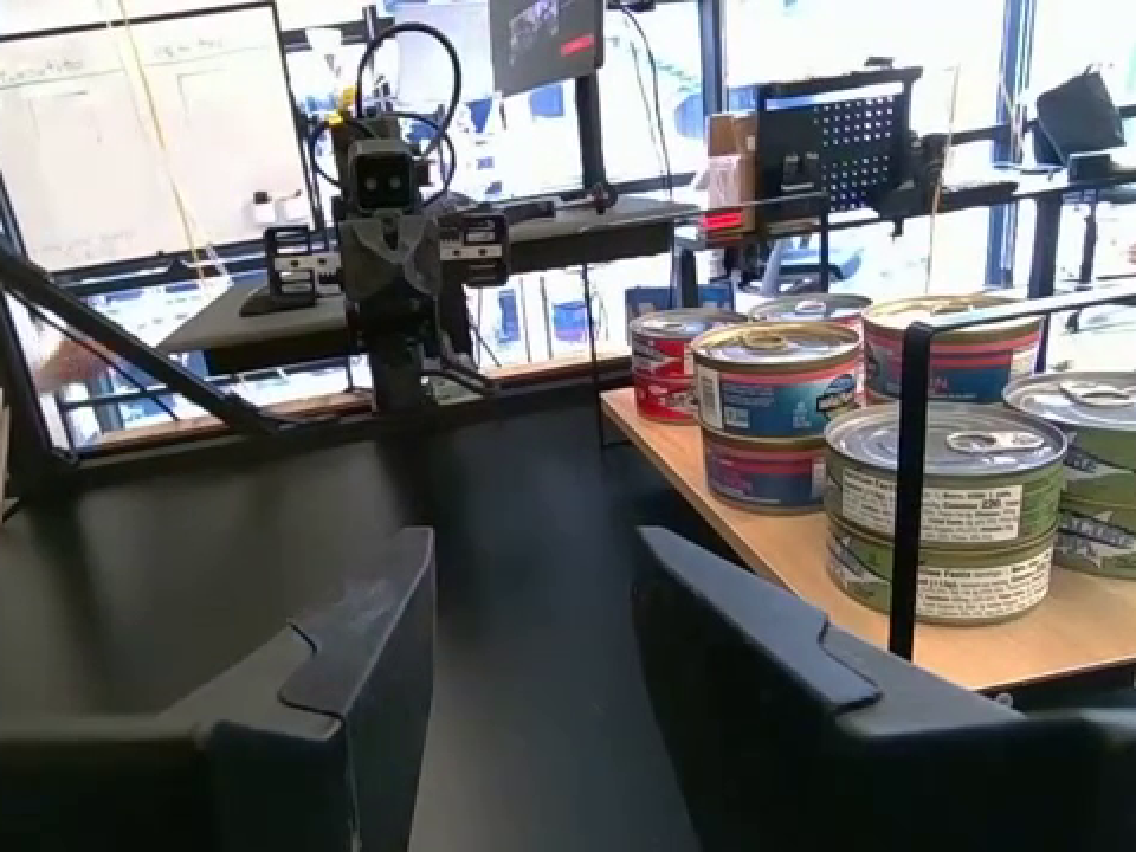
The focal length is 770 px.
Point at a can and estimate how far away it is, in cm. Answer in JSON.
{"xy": [775, 370], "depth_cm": 37.7}
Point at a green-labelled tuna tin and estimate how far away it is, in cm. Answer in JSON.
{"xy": [1132, 415], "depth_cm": 30.1}
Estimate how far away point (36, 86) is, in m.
1.762
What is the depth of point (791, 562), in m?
0.352
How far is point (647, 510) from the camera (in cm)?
51.0
